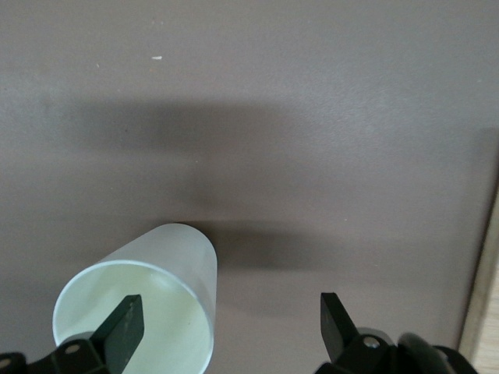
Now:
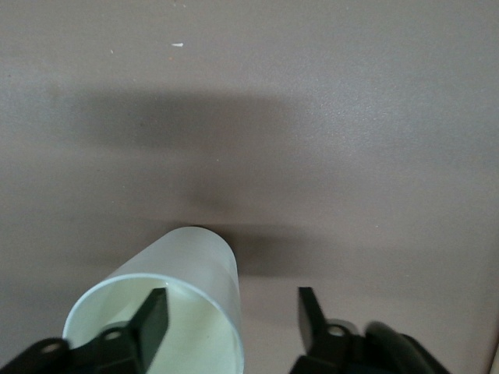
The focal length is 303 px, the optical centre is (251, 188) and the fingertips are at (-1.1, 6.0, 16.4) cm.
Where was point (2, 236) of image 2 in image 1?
[1, 236]
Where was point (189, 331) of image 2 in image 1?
[171, 318]
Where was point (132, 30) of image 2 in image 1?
[115, 46]
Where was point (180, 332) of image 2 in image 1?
[163, 319]
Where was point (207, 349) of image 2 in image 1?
[187, 335]
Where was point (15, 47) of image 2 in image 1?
[11, 64]
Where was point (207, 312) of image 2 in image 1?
[187, 301]
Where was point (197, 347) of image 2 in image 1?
[180, 333]
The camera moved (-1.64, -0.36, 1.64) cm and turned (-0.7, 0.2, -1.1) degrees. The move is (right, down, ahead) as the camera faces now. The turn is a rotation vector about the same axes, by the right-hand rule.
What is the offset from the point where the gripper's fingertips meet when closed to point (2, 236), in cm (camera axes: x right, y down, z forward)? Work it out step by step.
In image 1: (1, 236)
Lens distortion: small
With the camera's turn undone = (1, 236) rotated by (0.7, -0.2, 1.1) degrees = (-1, 228)
Disparity in y = 228 − 236 = -8 px, too small to triangulate
Depth ≈ 20.3 cm
Right of the camera ≈ -16.9 cm
Down from the camera ≈ 3.3 cm
Offset = (right, down, depth) − fingertips = (-16.9, 3.3, 20.3) − (-1.1, 6.0, 16.4) = (-15.8, -2.7, 3.9) cm
Between the fingers? no
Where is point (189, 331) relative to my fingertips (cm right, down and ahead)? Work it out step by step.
In image 1: (171, 318)
Lens distortion: small
With the camera's turn undone = (171, 318) rotated by (0.7, -0.2, 1.1) degrees = (168, 312)
Disparity in x = 168 − 189 = -21 px
Pixels from centre = 168 − 251 = -83 px
Depth = (focal length × move right − pixels from centre × move ahead) ÷ disparity = (303 × (-1.64) − (-83) × 1.64) ÷ (-21) = (-496.92 − (-136.12)) ÷ (-21) = -360.8 ÷ (-21) = 17.2 cm
Right of the camera = (x − centre x) × depth ÷ focal length = (189 − 251) × 17.2 ÷ 303 = -3.5 cm
Down from the camera = (y − centre y) × depth ÷ focal length = (331 − 188) × 17.2 ÷ 303 = 8.1 cm
Offset = (right, down, depth) − fingertips = (-3.5, 8.1, 17.2) − (-1.1, 6.0, 16.4) = (-2.4, 2.1, 0.8) cm
Between the fingers? no
